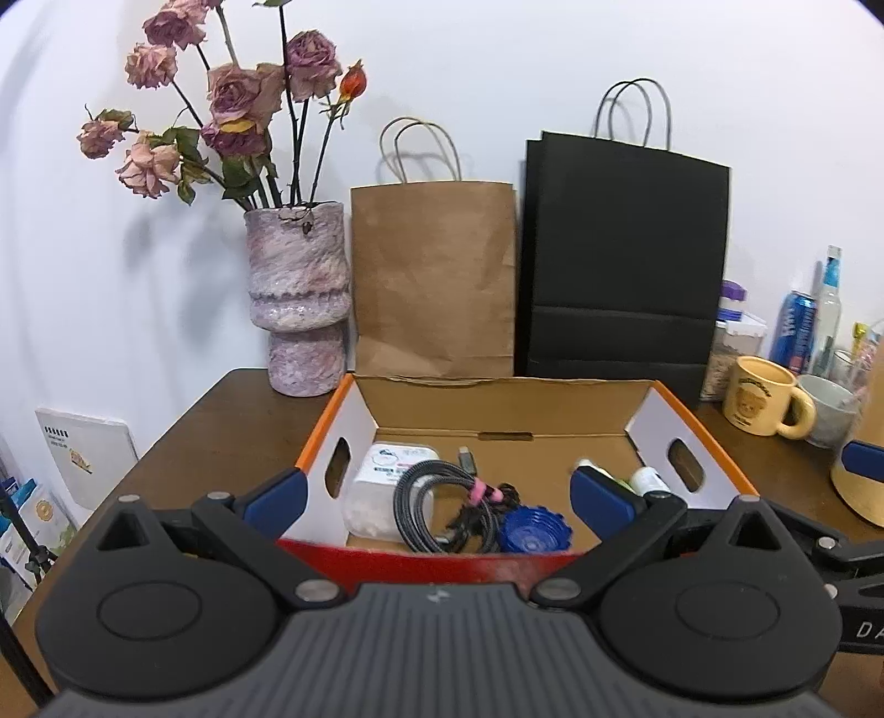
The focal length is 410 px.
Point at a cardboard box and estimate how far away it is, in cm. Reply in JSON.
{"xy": [526, 432], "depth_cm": 44.3}
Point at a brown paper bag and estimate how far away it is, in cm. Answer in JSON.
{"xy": [434, 248], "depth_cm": 48.9}
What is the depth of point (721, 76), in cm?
40.4
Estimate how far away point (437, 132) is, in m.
0.485
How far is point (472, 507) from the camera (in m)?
0.305
